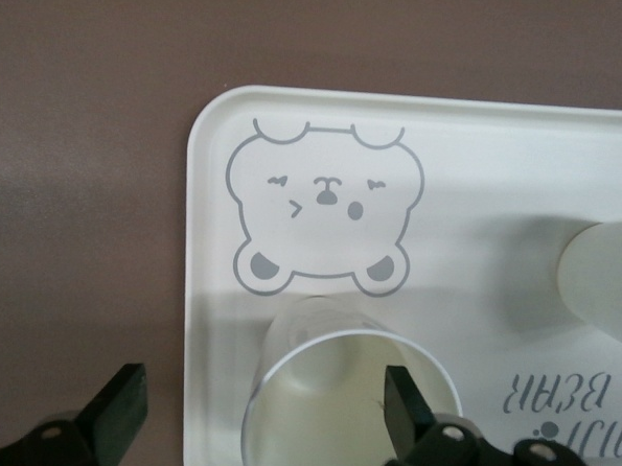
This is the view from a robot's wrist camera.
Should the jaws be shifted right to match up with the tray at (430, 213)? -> yep
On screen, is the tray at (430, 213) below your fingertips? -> Nope.
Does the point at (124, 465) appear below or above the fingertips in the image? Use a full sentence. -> The point at (124, 465) appears below the fingertips in the image.
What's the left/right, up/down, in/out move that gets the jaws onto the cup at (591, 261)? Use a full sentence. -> To bring the fingertips to the cup at (591, 261), the gripper must move 16.2 cm right, 4.5 cm up and 4.4 cm forward.
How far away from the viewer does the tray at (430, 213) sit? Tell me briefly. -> The depth of the tray at (430, 213) is 21.7 cm.
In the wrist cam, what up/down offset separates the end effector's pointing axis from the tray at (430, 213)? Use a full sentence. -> In the gripper's own frame, the tray at (430, 213)'s up/down displacement from the approach line is 6.8 cm up.
